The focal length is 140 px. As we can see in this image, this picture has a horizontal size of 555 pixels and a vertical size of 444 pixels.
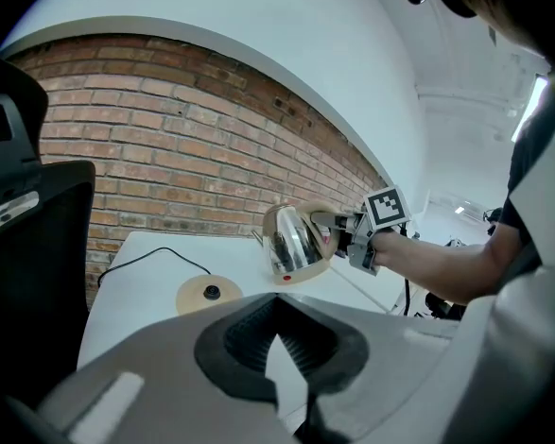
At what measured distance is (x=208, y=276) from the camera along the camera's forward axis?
35.0 centimetres

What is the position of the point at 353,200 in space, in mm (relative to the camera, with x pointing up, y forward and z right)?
(175, 1094, 624)

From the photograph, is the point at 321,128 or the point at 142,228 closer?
the point at 142,228

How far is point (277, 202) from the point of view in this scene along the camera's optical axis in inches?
27.89

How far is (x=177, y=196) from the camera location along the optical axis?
458 millimetres

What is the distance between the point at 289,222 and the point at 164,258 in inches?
15.23

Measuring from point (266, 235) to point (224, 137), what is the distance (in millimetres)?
409

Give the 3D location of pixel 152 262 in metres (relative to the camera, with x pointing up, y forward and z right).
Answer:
(-0.116, 0.322, -0.356)

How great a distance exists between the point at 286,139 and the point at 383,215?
55.5cm

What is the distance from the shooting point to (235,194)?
579 mm

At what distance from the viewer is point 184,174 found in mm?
445

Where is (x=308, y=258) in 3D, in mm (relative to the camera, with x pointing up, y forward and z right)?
(-82, 311, 70)

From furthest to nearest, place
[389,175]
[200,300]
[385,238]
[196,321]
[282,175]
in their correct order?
1. [389,175]
2. [282,175]
3. [200,300]
4. [385,238]
5. [196,321]

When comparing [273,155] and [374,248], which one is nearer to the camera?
[374,248]

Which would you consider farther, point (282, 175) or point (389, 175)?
point (389, 175)

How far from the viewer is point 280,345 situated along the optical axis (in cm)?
24.9

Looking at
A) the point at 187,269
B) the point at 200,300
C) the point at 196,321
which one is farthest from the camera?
the point at 187,269

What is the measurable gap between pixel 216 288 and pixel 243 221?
0.38 metres

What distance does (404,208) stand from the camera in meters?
0.19

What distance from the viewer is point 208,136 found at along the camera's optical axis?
438mm

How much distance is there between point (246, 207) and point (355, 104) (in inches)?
30.55

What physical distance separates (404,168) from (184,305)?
207.4 cm

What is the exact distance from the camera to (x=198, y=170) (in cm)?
46.5
